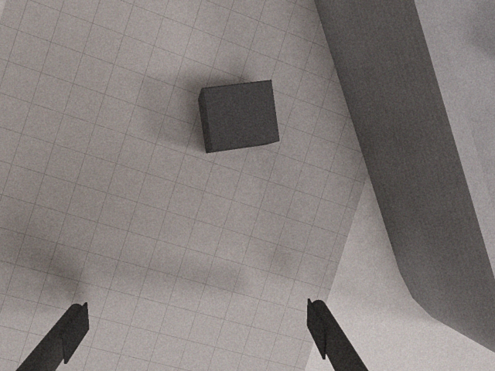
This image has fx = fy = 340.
Up or down, in the image from the gripper's camera, to point the fingers at the block at <238, 116>? Reply in plain English.
Answer: Go up.
Tell me whether the jaws would still fall short of the spot at <312, 202> once pushed 0.01 m along their axis. True or false?
Answer: true
What planar move lines the claw up with the spot at <66, 136>, no forward motion (meters)? Reply in plain English.
Answer: Go 0.067 m to the left and 0.085 m up.
Which horizontal and vertical shift centers the end effector on the spot at <102, 340> (meters)? Reply in plain English.
Answer: Approximately 0.051 m to the left and 0.021 m down.
Left/right offset of the block at <238, 116> with respect to the end effector (meters)? Reply in plain English.
Answer: I'd say 0.019 m to the right.
How far left/right must the TCP travel to sit in line with the spot at <312, 202> (meters)? Reply in plain English.
Answer: Maybe 0.063 m to the right.
up or down, end-effector frame, gripper line to the spot at <312, 202>, how far
In meters, please. Reply in plain English.
Answer: Offset is 0.048 m up.
if the hand moves 0.03 m straight ahead, does it still fall short of the spot at <102, 340>
True or false?
Answer: false
